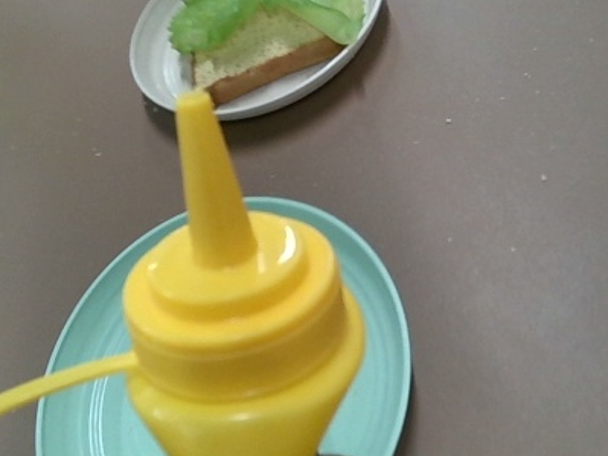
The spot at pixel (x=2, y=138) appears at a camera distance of 49.4 cm.
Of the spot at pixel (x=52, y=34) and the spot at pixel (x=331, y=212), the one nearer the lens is the spot at pixel (x=331, y=212).
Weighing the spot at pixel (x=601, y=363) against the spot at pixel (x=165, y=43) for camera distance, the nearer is the spot at pixel (x=601, y=363).
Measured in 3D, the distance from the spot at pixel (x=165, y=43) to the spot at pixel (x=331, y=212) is 21.3 cm.
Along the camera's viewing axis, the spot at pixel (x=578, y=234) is 29.1 cm out.
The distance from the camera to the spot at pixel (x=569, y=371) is 26.1 cm.
